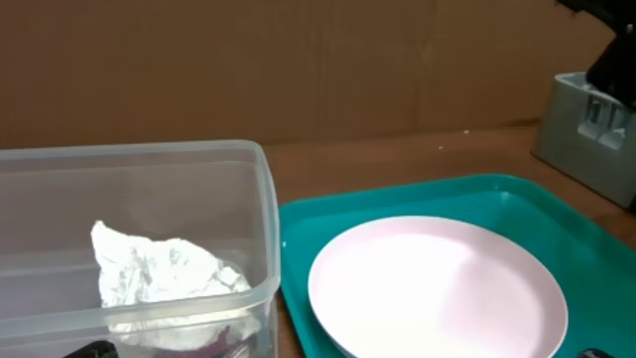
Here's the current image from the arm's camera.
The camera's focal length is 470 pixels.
I'm checking: the spot at pixel 138,260 further than 13 centimetres from the camera? yes
Range to the spot at pixel 190,266 (cm)? Round it. Don't use digits. thirty centimetres
Can you see whether the spot at pixel 30,202 or the spot at pixel 36,124 is farther from the camera? the spot at pixel 36,124
What's the spatial distance between the spot at pixel 418,20 and the spot at pixel 30,202 (cm)? Round it. Don't use digits. forty-seven centimetres
Distance between the spot at pixel 138,260 and the spot at pixel 453,35 please
Measure in cm. Round it. Don't use digits. forty-nine centimetres
What is the depth value of the spot at pixel 282,157 (cm)? Round it. Don't use digits. fifty-nine centimetres
Roughly how far is the spot at pixel 36,124 from the spot at pixel 190,266 in the actual scene (cm)? Round it. Don't use digits. thirty-eight centimetres
